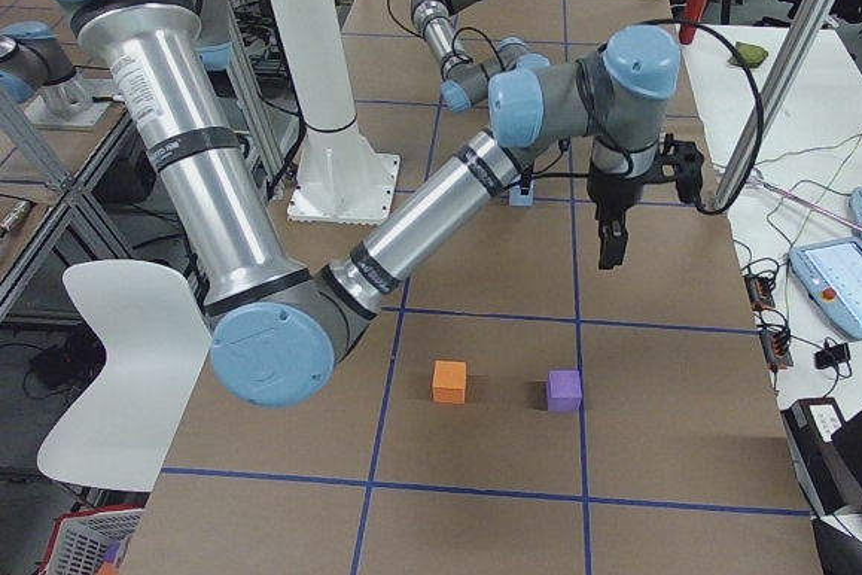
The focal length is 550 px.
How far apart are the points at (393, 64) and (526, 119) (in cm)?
147.8
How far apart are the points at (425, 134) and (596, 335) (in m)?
0.82
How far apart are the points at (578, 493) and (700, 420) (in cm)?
29.8
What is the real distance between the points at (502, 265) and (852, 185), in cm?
113.9
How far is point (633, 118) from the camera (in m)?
0.58
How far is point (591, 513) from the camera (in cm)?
98.5
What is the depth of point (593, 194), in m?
0.71
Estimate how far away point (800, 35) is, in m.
1.06
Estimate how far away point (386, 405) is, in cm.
111.2
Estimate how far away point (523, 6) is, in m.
2.07
